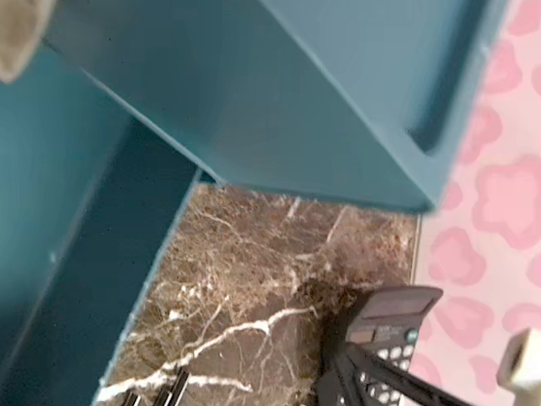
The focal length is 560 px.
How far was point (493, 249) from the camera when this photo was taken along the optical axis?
0.627 m

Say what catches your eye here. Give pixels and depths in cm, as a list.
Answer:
- dark calculator [395,316]: 49.9 cm

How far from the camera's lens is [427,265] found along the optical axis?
2.217 ft

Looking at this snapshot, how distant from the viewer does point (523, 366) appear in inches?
12.45

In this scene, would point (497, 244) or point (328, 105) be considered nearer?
point (328, 105)

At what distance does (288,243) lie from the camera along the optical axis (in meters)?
0.435

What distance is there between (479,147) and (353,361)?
41.9 cm

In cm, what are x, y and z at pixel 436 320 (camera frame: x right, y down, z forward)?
(18.6, 12.8, 66.8)

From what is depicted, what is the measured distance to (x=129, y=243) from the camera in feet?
0.642

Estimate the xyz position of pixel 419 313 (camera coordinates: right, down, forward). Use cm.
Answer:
(13.3, 9.5, 52.9)

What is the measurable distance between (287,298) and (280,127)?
32.8 cm

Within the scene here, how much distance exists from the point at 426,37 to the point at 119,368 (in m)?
0.278

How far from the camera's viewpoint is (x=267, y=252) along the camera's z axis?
1.380 feet

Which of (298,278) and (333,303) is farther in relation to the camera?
(333,303)

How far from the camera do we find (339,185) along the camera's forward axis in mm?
142

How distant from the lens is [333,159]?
0.130m

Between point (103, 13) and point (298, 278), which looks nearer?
point (103, 13)

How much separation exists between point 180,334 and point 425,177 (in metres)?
0.275
